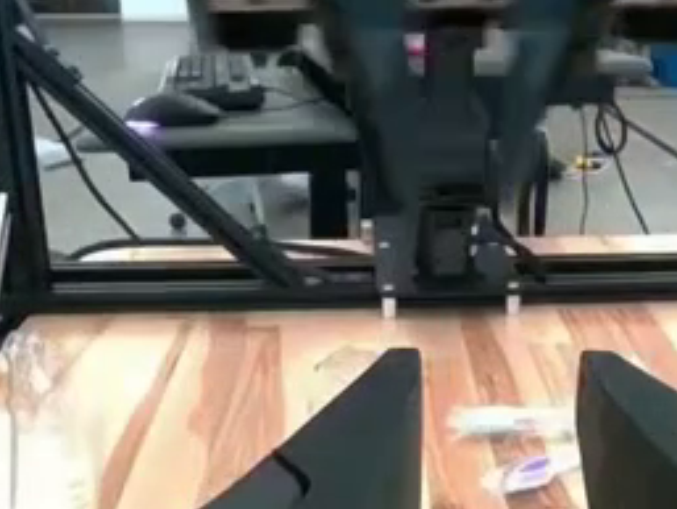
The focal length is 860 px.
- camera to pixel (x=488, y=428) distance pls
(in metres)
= 0.557
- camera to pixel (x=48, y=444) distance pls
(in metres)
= 0.565
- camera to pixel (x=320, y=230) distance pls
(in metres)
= 1.232
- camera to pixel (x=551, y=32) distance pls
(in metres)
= 0.256
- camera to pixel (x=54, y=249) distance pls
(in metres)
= 0.869
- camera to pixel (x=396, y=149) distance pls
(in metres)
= 0.253
